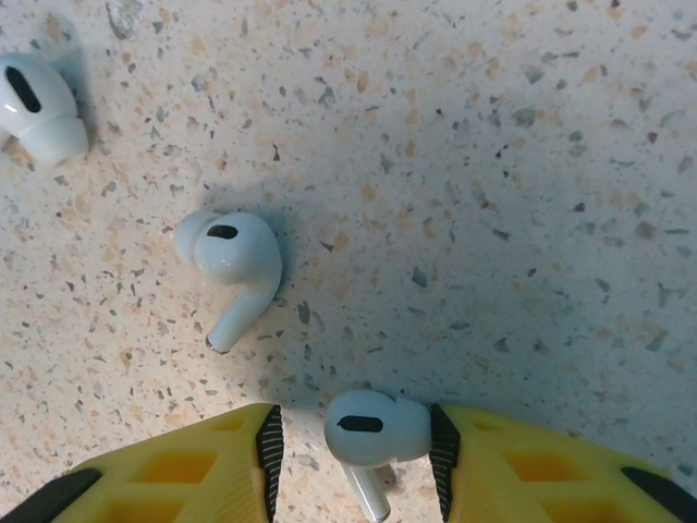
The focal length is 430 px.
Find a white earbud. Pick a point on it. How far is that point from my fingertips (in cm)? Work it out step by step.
Where the fingertips would meet: at (356, 424), depth ≈ 9.3 cm
White earbud: at (37, 102), depth ≈ 8.5 cm
Forward = object depth − fingertip depth = 8.5 − 9.3 = -0.8 cm
Right of the fingertips ≈ -6.4 cm
Down from the fingertips ≈ -6.7 cm
Straight-line distance = √(forward² + right² + down²) = √((-0.8)² + (-6.4)² + (-6.7)²) = 9.3 cm
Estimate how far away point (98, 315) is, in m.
0.11
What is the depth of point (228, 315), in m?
0.09
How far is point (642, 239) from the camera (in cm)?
7.5
